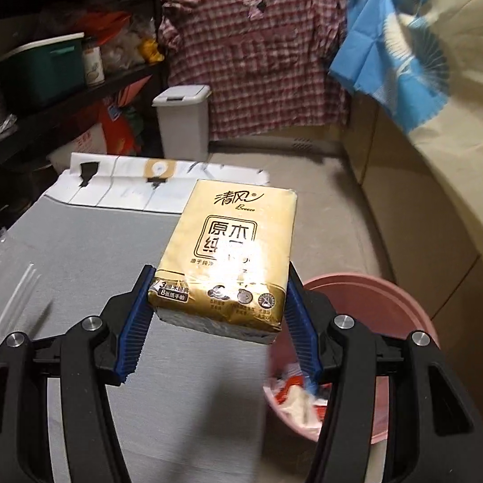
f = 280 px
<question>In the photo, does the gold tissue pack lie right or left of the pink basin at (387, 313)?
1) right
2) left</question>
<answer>2</answer>
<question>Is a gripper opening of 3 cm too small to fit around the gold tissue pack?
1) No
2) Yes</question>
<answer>2</answer>
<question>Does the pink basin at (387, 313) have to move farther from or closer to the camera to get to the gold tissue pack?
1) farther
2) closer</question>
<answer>2</answer>
